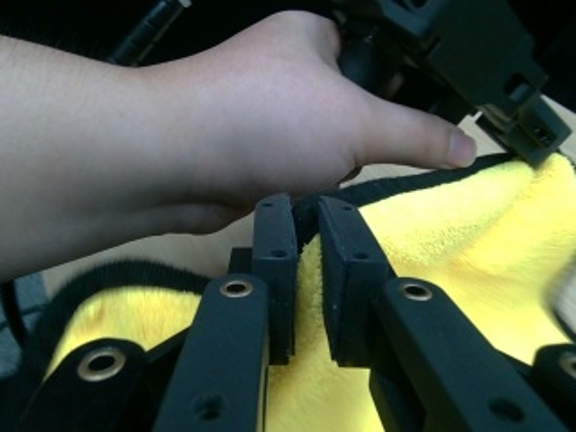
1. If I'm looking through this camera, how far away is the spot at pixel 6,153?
10.9 cm.
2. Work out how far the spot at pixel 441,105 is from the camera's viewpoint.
17.4 cm.
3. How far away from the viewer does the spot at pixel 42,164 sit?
11.4 cm.
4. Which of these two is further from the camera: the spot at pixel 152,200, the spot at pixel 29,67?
The spot at pixel 152,200.
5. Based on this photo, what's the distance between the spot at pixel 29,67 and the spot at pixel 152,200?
5.5 cm.
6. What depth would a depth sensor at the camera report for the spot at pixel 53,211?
12.3 cm.
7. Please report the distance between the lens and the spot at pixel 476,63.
13.6 cm.
